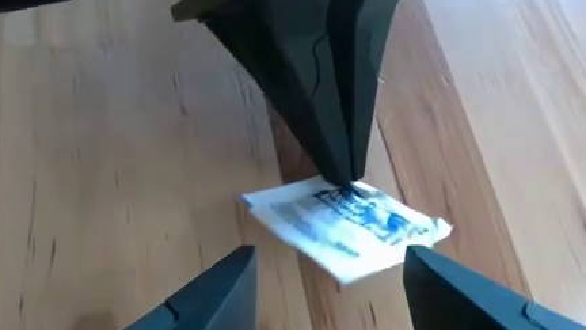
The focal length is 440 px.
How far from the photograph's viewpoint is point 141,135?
15.1 cm

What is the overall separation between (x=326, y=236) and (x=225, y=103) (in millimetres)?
62

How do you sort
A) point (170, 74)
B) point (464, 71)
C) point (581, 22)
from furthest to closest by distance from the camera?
point (581, 22), point (464, 71), point (170, 74)

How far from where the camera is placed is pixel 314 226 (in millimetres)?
147

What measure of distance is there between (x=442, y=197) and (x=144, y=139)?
0.373ft

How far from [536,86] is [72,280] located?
0.698ft

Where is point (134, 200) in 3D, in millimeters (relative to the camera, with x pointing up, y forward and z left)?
(-11, 141, 51)

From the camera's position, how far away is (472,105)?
0.195m

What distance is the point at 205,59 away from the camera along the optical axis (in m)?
0.170

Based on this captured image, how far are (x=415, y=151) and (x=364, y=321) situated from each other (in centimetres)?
7.1

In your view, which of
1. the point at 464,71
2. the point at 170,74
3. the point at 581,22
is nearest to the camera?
the point at 170,74

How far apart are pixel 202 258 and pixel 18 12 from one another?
111mm

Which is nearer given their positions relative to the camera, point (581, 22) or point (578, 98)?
point (578, 98)

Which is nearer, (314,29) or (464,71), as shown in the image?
(314,29)

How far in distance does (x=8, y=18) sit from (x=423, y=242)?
16.7 centimetres

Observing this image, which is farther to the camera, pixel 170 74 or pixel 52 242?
pixel 170 74

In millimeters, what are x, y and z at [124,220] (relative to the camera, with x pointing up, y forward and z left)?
(-18, 138, 53)

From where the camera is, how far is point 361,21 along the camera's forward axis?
0.464 feet

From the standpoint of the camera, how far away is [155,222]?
0.140m

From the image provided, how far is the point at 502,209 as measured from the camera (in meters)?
0.176

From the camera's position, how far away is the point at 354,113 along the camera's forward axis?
15.4 centimetres

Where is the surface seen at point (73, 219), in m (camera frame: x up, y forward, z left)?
(-0.017, 0.134, 0.067)

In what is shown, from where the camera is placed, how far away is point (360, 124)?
0.156 meters
